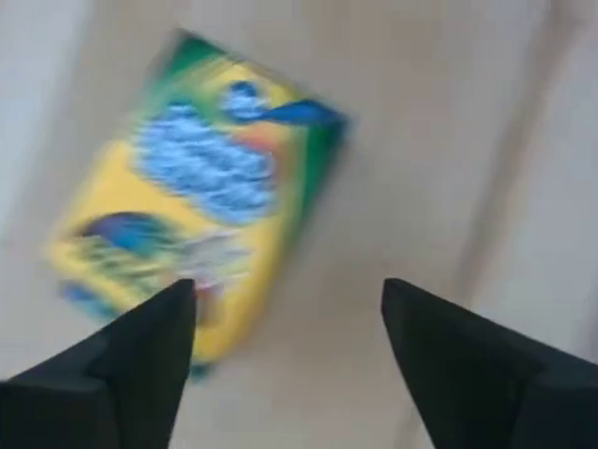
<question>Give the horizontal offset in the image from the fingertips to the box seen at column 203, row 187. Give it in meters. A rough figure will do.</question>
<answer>0.03m to the left</answer>
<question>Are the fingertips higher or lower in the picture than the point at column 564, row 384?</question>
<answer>higher</answer>
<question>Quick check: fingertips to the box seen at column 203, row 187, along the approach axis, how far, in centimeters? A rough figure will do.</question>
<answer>3cm</answer>
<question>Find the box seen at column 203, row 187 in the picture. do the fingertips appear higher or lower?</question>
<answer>lower</answer>
